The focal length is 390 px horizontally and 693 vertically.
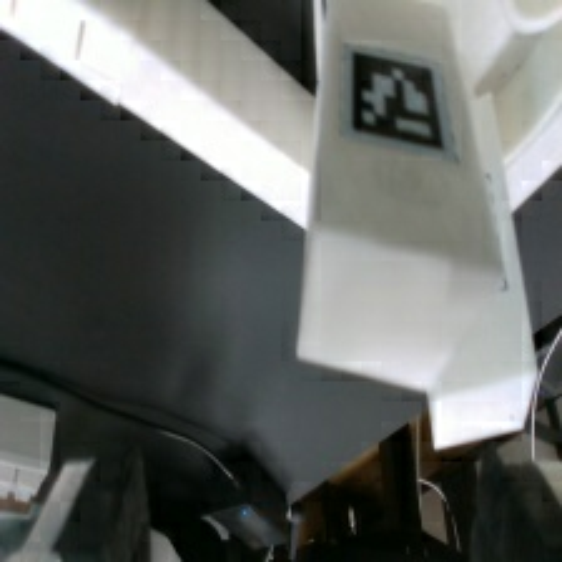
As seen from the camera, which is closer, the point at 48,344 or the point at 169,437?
the point at 48,344

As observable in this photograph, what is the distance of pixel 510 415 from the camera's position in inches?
6.12

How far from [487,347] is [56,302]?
0.886 feet

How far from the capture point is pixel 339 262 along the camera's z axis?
0.078 metres

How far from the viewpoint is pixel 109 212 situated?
0.233 meters

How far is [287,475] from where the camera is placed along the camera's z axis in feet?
1.628

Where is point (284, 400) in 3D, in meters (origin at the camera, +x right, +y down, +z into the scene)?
(-0.001, 0.067, 0.379)

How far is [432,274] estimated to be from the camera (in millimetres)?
76

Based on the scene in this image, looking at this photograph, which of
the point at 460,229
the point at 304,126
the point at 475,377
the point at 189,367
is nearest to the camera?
the point at 460,229

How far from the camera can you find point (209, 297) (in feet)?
0.931

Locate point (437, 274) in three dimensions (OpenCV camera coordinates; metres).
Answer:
(0.029, 0.000, 0.076)

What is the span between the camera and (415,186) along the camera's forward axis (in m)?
0.081

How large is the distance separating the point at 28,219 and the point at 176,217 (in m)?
0.085

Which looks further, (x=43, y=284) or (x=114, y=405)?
(x=114, y=405)

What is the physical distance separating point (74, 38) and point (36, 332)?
20.9 centimetres

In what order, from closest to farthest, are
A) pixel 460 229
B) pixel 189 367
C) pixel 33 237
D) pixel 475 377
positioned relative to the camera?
pixel 460 229 < pixel 475 377 < pixel 33 237 < pixel 189 367

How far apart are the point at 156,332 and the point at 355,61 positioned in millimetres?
244

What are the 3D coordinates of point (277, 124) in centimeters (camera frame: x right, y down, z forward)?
(-0.4, -3.7, 17.1)

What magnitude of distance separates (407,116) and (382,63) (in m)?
0.013

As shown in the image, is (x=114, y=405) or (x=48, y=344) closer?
(x=48, y=344)

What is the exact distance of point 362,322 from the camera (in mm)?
89

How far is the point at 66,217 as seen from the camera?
0.234 m

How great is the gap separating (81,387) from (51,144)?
0.181 meters
